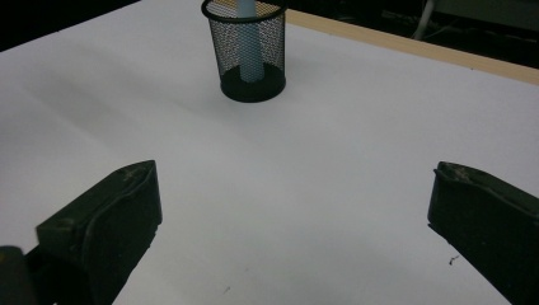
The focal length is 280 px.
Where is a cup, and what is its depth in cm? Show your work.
Position in the image: (248, 51)
Opposite edges: (215, 51), (284, 51)
Size in the image = 284 - 215 = 69 px
Physical size ≈ 7.4 cm
Depth = focal length · physical size / size in the image = 280 · 7.4 / 69 = 30.0 cm
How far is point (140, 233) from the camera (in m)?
0.070
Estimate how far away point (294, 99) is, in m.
0.329
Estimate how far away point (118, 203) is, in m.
0.063
